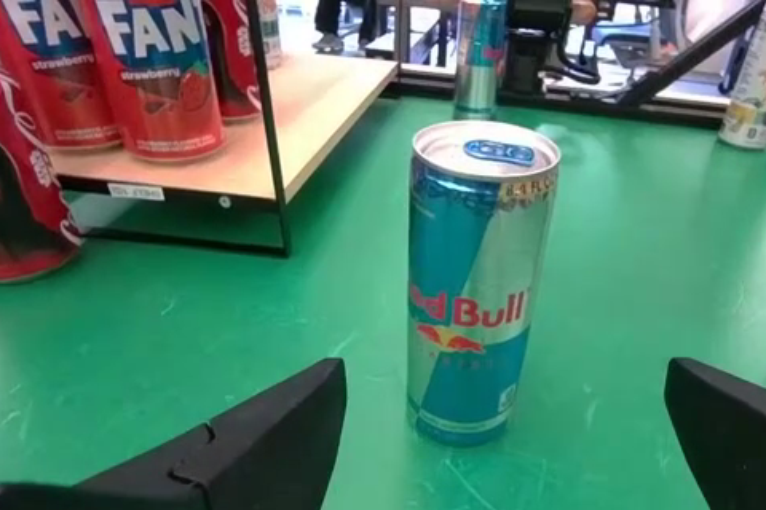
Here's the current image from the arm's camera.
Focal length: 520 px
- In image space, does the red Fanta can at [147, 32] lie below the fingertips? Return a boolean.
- false
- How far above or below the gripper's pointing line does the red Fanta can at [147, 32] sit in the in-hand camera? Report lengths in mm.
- 96 mm up
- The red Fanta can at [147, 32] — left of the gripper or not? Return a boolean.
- true
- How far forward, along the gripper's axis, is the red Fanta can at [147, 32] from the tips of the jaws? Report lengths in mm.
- approx. 238 mm
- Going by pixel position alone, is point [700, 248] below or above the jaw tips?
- above
